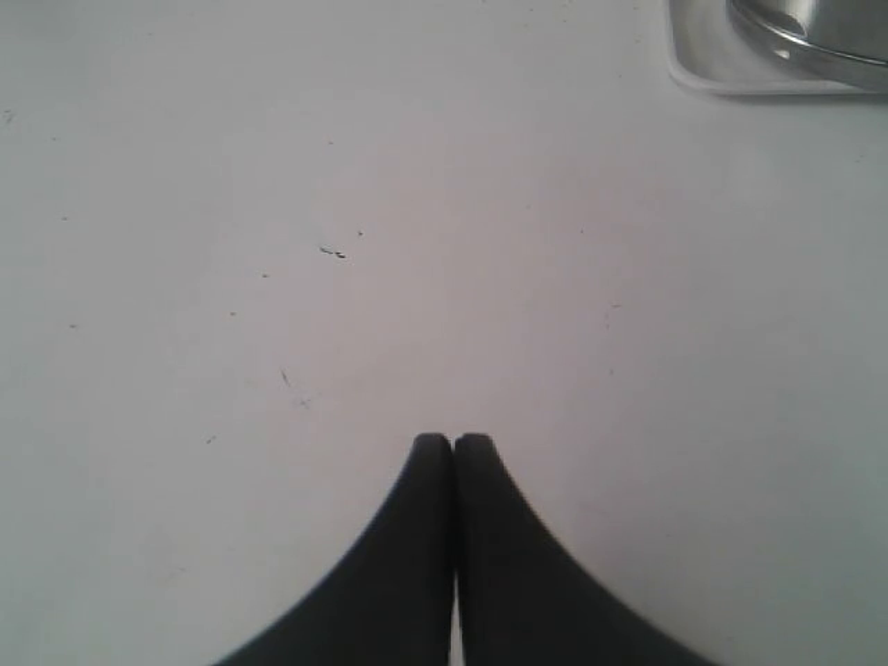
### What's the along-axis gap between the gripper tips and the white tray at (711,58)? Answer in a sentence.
The white tray at (711,58) lies ahead of the gripper tips, along the gripper axis, by 30.9 cm.

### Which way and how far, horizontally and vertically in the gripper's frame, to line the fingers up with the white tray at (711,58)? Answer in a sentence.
Aligning the claw with the white tray at (711,58) in the gripper frame takes 14.9 cm to the right and 6.4 cm up.

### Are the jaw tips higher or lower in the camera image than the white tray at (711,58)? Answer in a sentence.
In the camera image, the jaw tips appear lower than the white tray at (711,58).

